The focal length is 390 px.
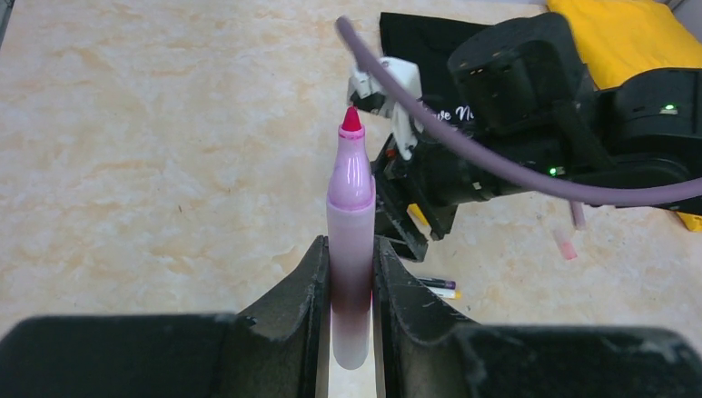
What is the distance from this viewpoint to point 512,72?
226 mm

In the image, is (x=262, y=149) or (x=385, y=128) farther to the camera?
(x=385, y=128)

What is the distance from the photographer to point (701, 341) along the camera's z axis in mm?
468

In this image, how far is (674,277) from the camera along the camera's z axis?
50.6 cm

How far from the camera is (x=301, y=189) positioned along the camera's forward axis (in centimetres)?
46.6

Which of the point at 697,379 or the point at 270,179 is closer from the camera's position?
the point at 697,379

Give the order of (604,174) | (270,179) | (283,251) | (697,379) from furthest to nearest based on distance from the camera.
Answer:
1. (270,179)
2. (283,251)
3. (604,174)
4. (697,379)

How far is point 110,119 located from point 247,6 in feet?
0.89

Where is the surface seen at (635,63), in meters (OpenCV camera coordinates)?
(0.476, -0.227, 0.644)

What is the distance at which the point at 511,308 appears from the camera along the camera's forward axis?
0.45m

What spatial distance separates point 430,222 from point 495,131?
10.1cm

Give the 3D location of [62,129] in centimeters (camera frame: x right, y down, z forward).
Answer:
(-33.1, -8.0, 44.6)

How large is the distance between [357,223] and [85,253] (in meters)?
0.38

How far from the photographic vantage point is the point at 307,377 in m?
0.09

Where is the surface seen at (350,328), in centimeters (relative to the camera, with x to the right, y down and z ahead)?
(0.0, 4.8, 14.5)

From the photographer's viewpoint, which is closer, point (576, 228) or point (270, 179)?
point (270, 179)

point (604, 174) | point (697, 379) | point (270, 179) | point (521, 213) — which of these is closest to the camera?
point (697, 379)

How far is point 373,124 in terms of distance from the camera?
53.3 centimetres

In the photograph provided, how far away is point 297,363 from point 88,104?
20.39 inches

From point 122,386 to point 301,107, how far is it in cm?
51.3

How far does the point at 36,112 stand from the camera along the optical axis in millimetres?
451

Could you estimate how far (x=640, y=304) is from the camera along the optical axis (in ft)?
1.57

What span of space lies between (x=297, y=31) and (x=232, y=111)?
0.600 feet
